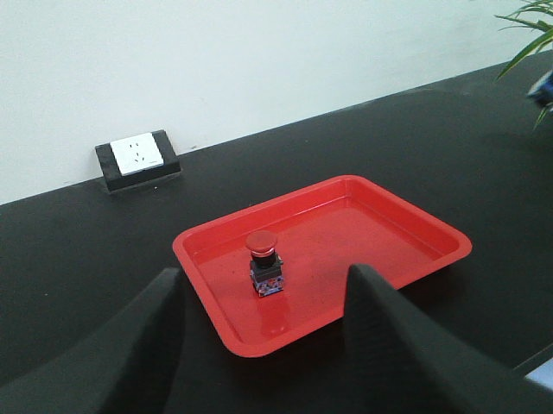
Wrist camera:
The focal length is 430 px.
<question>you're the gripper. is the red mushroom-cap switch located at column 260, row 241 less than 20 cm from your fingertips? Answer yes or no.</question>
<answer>no</answer>
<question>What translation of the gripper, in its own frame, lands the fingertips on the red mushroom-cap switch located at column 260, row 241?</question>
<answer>left by 0.3 cm, then down by 17.3 cm, then forward by 34.4 cm</answer>
